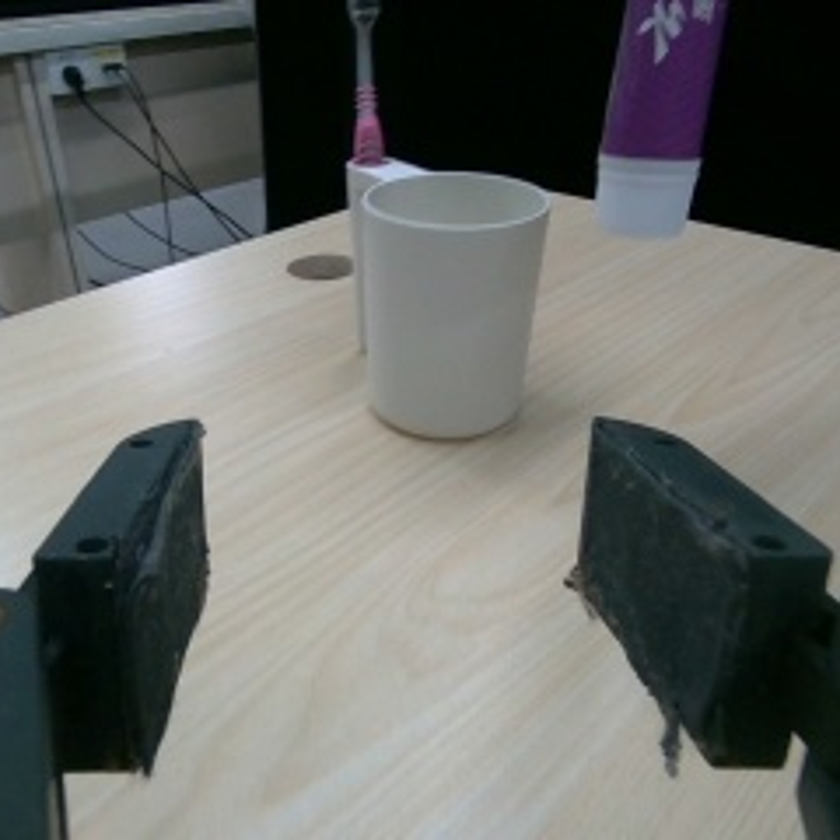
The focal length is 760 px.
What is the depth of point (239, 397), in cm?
36.8
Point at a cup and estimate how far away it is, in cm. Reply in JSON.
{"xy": [453, 299], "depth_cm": 29.1}
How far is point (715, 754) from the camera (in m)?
0.07
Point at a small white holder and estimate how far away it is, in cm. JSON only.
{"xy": [383, 169], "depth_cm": 34.8}
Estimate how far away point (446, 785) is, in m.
0.20
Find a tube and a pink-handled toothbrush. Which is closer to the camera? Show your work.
Tube: pixel (659, 106), depth: about 21.5 cm
Pink-handled toothbrush: pixel (365, 96), depth: about 35.1 cm
Depths: 21.5 < 35.1
Closer: tube
